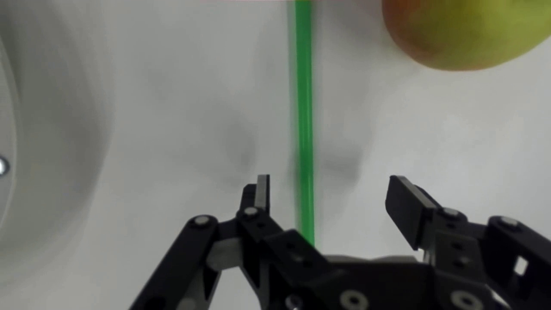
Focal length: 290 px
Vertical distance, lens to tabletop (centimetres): 17
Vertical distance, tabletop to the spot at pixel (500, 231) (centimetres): 7
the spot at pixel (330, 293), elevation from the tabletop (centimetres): 11
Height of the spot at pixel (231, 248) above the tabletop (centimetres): 7
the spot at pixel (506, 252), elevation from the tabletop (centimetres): 8
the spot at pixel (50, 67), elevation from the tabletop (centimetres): 0
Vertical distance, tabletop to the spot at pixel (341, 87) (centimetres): 0
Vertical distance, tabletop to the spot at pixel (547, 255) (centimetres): 9
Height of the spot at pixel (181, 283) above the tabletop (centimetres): 9
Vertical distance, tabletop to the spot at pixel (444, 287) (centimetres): 11
